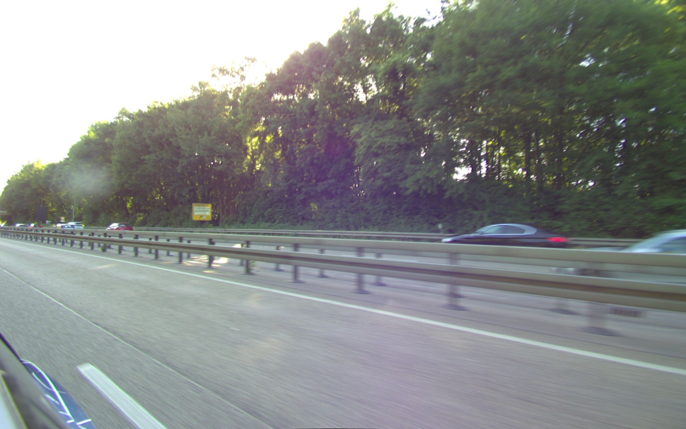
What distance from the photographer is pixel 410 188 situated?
2238 cm

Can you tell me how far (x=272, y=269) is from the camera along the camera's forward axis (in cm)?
1289

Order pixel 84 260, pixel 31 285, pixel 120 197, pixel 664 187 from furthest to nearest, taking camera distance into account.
pixel 120 197 → pixel 664 187 → pixel 84 260 → pixel 31 285

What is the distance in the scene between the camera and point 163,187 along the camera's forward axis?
5768 centimetres

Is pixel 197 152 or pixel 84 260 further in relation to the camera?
pixel 197 152

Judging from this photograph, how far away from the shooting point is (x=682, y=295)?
13.3 ft

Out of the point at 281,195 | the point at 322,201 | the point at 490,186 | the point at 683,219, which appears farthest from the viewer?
the point at 281,195

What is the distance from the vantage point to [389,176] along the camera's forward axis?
954 inches

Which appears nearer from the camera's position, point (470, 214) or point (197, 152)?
point (470, 214)

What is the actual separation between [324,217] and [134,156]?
104 feet

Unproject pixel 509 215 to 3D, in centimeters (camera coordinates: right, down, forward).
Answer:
(1012, 12, 2104)

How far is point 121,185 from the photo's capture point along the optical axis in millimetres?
50559

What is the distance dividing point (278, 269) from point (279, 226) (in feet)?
79.0

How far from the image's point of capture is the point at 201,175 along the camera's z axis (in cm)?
4986

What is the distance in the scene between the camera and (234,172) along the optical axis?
146ft

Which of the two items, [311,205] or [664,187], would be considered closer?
[664,187]

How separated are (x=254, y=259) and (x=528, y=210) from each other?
1726cm

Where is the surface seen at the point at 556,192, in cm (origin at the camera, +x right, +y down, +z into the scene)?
(1312, -124, 2142)

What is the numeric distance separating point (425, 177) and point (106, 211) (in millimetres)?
68534

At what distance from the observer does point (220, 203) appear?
48.9 m

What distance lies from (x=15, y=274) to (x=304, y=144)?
25514 millimetres

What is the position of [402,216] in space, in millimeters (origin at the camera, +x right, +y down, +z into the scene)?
(4701, 185, 25818)

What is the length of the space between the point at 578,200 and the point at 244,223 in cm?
3264
